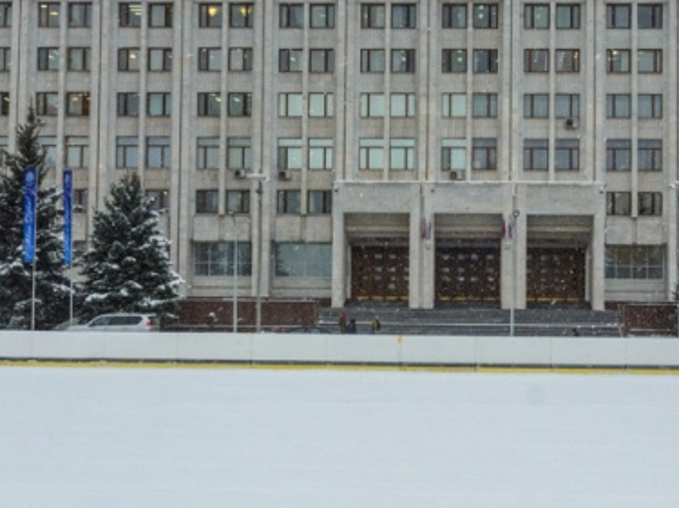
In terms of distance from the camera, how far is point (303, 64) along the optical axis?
2941 inches

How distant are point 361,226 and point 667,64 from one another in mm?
17332

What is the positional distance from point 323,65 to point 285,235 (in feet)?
28.9

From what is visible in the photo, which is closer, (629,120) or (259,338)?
(259,338)

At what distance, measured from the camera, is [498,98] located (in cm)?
7464

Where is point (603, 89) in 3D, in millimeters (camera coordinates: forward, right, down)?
(74596, 13171, -8195)

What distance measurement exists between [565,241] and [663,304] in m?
5.69

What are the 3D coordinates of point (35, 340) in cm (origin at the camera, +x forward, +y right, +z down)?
(3876, -780, 222)

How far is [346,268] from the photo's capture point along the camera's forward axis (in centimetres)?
7336

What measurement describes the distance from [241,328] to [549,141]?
18.8 meters

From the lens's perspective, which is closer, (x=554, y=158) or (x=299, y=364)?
(x=299, y=364)

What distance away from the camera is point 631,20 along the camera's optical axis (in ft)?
244

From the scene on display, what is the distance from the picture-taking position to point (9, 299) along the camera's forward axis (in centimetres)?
5927

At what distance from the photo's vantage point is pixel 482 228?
7309 centimetres

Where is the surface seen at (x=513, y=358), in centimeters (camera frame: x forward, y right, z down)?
(3813, 436, 262)

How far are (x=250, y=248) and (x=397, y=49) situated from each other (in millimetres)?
12324

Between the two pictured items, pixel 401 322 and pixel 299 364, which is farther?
pixel 401 322

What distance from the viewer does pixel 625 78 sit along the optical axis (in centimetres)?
7450

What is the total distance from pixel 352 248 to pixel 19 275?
21.0 m

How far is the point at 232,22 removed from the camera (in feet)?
246

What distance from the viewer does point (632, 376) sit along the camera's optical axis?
36.2 metres
